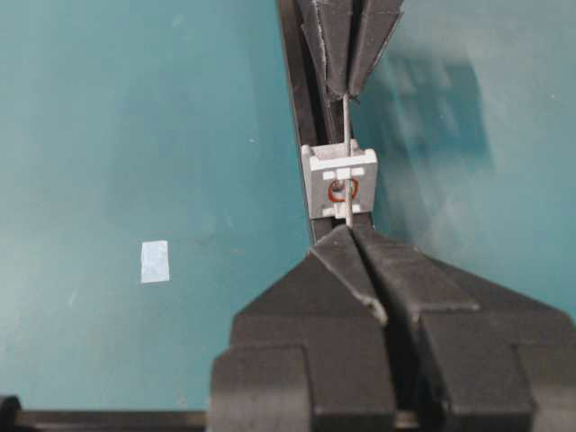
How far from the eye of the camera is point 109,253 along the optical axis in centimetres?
22.8

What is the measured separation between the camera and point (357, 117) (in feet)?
0.84

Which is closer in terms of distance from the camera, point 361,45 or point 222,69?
point 361,45

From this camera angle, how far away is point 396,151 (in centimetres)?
24.5

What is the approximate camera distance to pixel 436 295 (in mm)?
92

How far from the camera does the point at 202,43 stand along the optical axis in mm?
285

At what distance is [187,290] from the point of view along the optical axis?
8.57 inches

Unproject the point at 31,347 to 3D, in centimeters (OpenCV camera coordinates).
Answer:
(-9.1, 4.4, 21.0)

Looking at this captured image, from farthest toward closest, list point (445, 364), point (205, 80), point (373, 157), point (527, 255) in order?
point (205, 80) > point (527, 255) > point (373, 157) > point (445, 364)

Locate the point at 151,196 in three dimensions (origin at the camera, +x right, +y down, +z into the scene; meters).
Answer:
(-0.055, -0.011, 0.240)

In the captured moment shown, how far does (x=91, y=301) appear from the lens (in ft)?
0.71

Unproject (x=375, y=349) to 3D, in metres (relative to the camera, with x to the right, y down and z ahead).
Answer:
(0.012, 0.016, 0.077)

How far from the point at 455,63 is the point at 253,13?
0.10 m

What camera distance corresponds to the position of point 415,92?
261 millimetres

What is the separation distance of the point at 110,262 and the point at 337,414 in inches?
6.84

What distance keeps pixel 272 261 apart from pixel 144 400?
0.07 m

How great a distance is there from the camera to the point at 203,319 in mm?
211

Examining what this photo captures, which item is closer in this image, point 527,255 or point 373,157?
point 373,157

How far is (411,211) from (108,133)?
0.14m

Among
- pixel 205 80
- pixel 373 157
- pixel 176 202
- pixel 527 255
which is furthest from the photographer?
pixel 205 80

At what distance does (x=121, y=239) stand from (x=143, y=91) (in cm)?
7.9

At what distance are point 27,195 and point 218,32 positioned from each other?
4.71 inches
